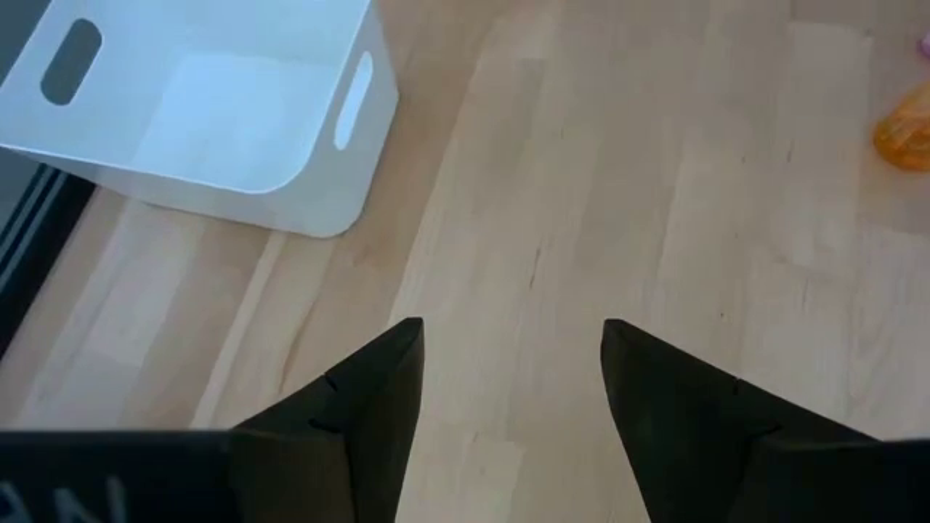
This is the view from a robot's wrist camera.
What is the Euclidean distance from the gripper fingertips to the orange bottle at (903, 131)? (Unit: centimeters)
~27.9 centimeters
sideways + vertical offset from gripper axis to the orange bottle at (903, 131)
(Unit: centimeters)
right 22.2 centimeters, up 3.8 centimeters
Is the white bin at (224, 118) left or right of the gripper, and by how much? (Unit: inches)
left 7.3 inches
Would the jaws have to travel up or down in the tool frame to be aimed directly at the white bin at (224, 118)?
up
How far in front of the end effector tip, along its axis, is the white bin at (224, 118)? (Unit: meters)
~0.250 meters
